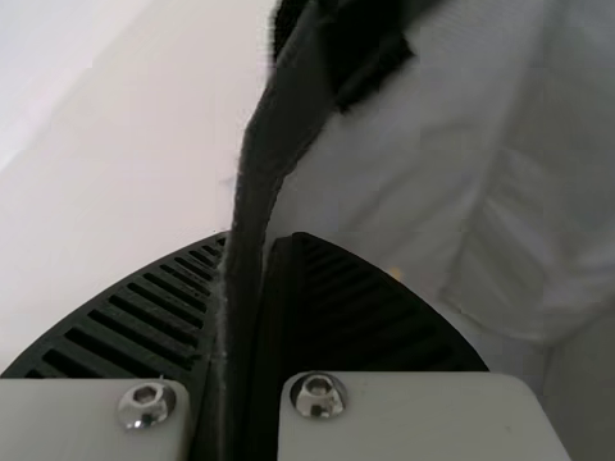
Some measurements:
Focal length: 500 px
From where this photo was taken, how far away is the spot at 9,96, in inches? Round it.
15 in.
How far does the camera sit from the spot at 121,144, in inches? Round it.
17 in.
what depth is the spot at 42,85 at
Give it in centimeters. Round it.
39 cm.
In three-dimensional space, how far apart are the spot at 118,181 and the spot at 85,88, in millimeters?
93 mm.
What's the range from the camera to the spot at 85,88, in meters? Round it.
0.39 m.
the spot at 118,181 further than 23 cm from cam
Yes.
